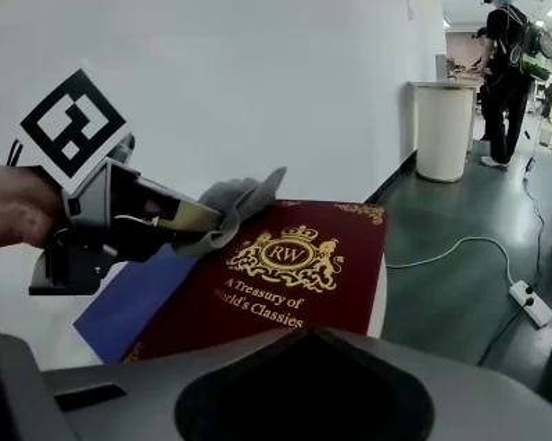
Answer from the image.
| the maroon book @ (x=283, y=275) z-depth | 15.4 cm. |
| the spot at pixel (x=255, y=108) distance from viewpoint | 63.2 cm. |
| the spot at pixel (x=494, y=308) observed depth | 53.3 cm. |
| camera-to-spot at pixel (x=291, y=280) distance | 14.8 cm. |
| depth of the spot at pixel (x=182, y=93) | 48.9 cm. |
